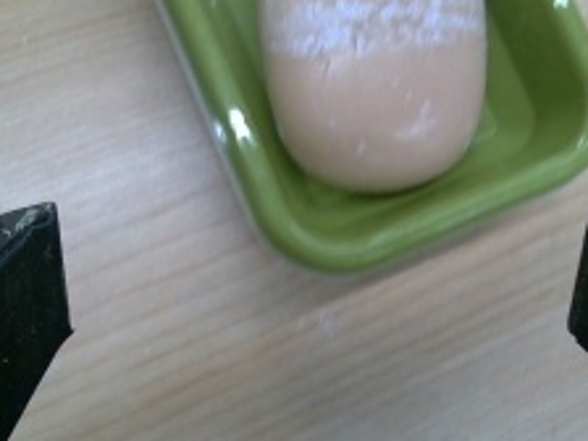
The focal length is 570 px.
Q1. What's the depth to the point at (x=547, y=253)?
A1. Maybe 174mm.

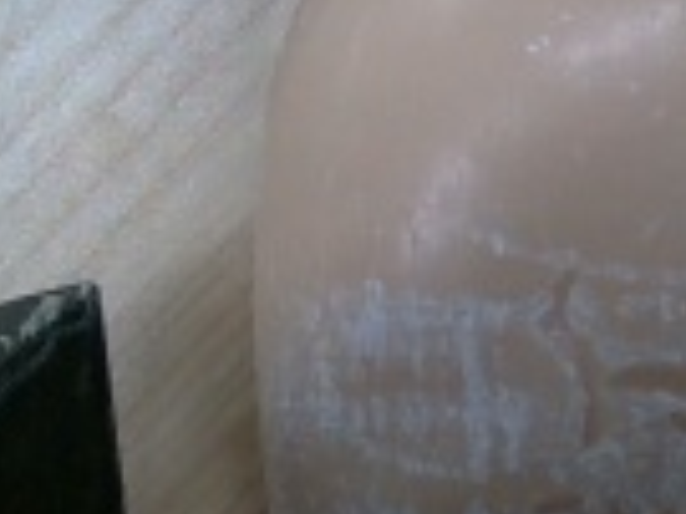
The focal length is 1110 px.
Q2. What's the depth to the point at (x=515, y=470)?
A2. Maybe 73mm.

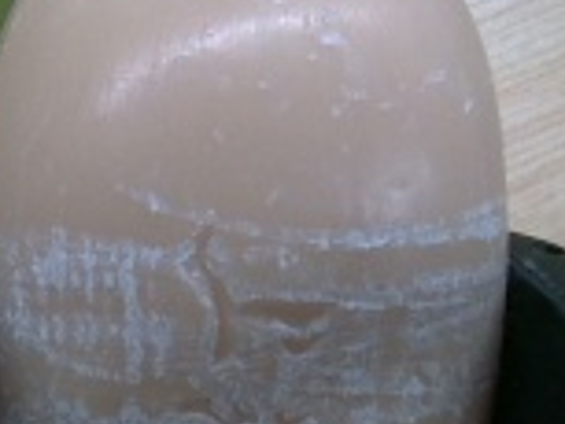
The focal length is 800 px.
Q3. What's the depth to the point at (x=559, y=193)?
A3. Maybe 176mm.

